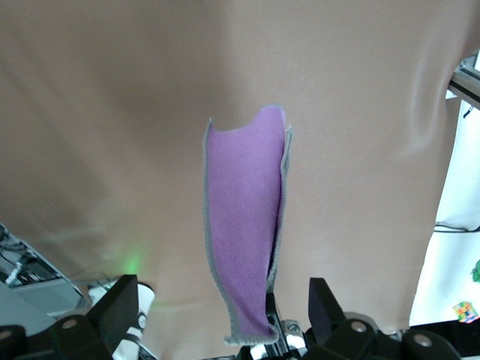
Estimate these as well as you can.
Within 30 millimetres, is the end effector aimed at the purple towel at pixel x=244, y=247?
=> Yep.
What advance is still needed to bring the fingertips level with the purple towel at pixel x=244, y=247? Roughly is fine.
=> Estimated 0.04 metres.
